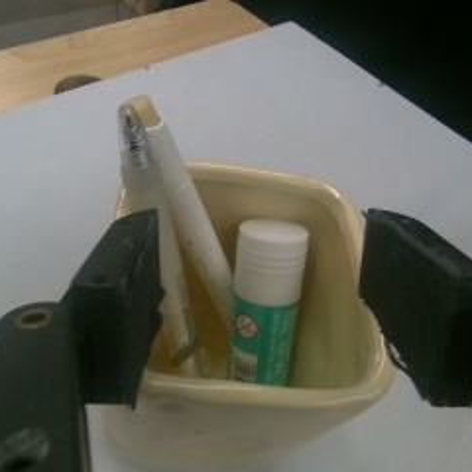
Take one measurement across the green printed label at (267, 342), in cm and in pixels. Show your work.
Actual size ~ 2.1 cm
Edge pixels: (233, 338), (290, 345)
Size in the image = sqrt((290 - 233)**2 + (345 - 338)**2) = 57 px
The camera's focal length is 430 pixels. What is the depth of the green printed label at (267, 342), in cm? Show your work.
Depth = focal length * actual size / size in the image = 430 * 2.1 / 57 = 15.8 cm
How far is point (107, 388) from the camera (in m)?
0.07
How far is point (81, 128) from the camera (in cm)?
30.5
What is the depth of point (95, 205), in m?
0.27
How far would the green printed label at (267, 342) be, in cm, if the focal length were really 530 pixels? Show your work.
Depth = focal length * actual size / size in the image = 530 * 2.1 / 57 = 19.5 cm
